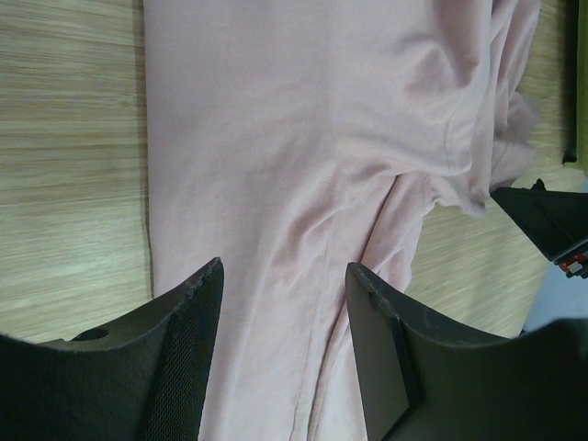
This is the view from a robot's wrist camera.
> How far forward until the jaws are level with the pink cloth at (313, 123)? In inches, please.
3.9 inches
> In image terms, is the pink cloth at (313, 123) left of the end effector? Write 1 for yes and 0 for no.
0
